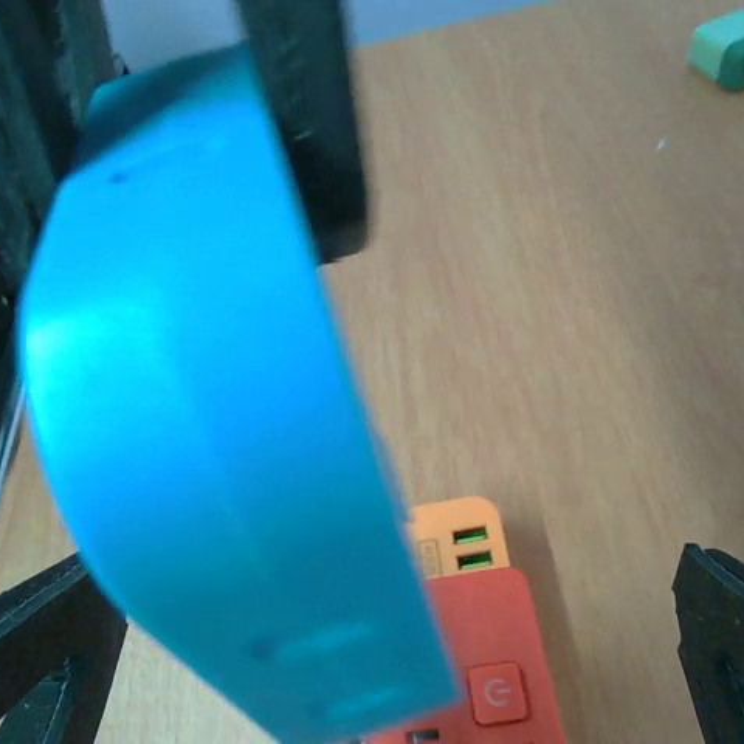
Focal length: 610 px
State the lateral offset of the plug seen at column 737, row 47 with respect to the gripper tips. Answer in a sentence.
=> The left-right offset of the plug seen at column 737, row 47 with respect to the end effector is 20.6 centimeters to the right.
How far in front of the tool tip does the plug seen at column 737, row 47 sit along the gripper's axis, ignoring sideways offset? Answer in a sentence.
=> Along the tool axis, the plug seen at column 737, row 47 sits beyond the tool tip by 34.8 centimeters.
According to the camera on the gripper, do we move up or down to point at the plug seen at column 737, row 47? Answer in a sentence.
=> In my own camera frame, to point at the plug seen at column 737, row 47 I have to go up.
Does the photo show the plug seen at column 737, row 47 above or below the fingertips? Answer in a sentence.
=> In the photo, the plug seen at column 737, row 47 is above the fingertips.
